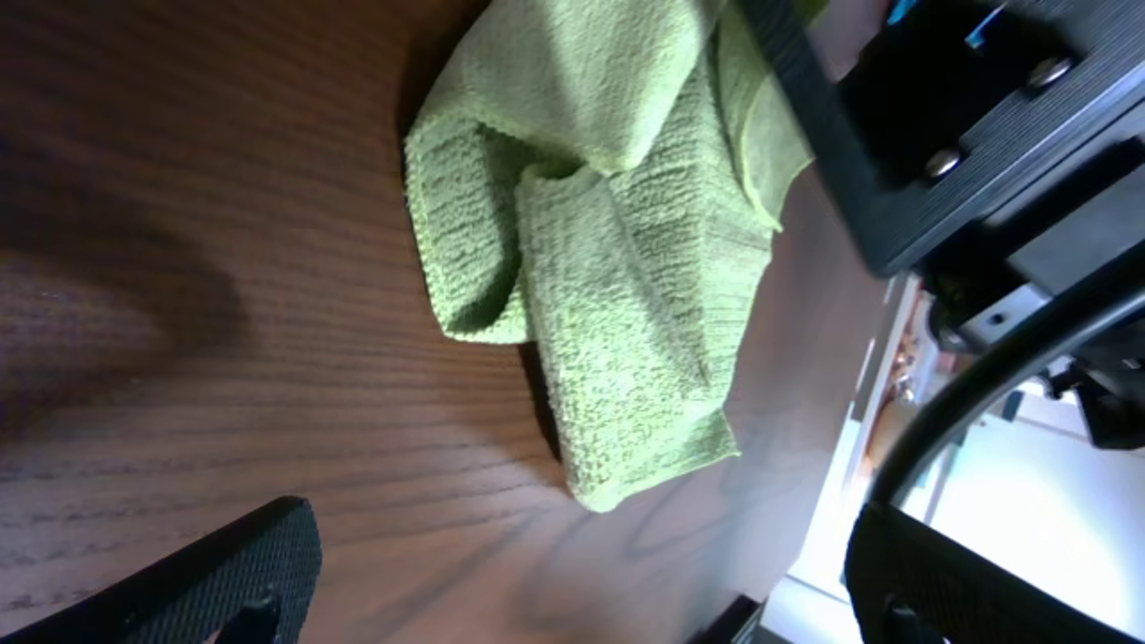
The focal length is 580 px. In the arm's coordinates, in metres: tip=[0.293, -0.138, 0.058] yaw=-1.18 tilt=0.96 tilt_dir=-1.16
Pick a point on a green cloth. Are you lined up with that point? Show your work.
Green cloth: pixel (605, 152)
Spot straight below the gripper: (313, 388)
Gap right in the picture ≈ 0.076 m
Gap up in the picture ≈ 0.046 m
Picture right, in the arm's axes = (cos(yaw), sin(yaw)) = (cos(-1.18), sin(-1.18)) = (0.381, -0.925)
Picture up, in the arm's axes = (-sin(yaw), cos(yaw)) = (0.925, 0.381)
Move = gap right · picture right + gap up · picture up = 0.076 · (0.381, -0.925) + 0.046 · (0.925, 0.381) = (0.072, -0.053) m
Target = tip + move = (0.293, -0.138) + (0.072, -0.053) = (0.365, -0.191) m
Length of the move = √(0.072² + (-0.053)²) = 0.089 m
Lined up (within 0.02 m)? 0.089 ≥ 0.02, so no
